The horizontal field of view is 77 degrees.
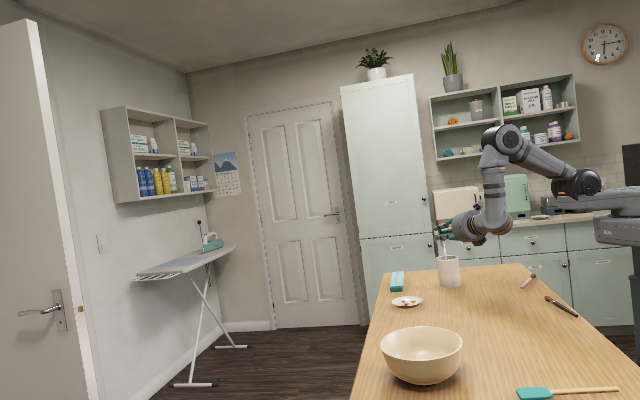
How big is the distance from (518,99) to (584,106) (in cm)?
50.9

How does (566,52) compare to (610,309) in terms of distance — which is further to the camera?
(566,52)

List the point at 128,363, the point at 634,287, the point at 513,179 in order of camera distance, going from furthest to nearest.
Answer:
the point at 513,179
the point at 128,363
the point at 634,287

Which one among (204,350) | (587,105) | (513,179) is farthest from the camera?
(204,350)

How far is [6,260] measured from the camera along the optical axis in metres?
1.44

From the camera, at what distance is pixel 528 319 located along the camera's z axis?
1074 mm

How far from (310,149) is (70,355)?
252.3 centimetres

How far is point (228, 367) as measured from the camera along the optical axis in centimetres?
309.8

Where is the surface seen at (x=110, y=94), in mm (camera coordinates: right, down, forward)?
(-1446, -728, 2782)

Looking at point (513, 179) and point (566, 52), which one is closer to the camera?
point (513, 179)

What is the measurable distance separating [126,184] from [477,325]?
7.739 ft

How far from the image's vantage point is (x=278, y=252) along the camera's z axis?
146.84 inches

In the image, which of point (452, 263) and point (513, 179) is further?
point (513, 179)

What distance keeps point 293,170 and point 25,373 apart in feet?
8.17

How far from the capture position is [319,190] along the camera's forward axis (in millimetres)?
3595

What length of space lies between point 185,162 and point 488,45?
271.3 cm

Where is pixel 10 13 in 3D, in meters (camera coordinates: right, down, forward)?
(-1.632, -0.984, 2.126)

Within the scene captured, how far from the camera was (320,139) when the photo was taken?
356.4 cm

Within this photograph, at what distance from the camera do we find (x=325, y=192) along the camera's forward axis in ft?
11.77

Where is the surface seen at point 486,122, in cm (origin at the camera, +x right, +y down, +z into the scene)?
(128.2, -59.7, 310.3)

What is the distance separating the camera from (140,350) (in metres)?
2.77

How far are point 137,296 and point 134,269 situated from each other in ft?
0.62

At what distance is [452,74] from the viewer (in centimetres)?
312.1
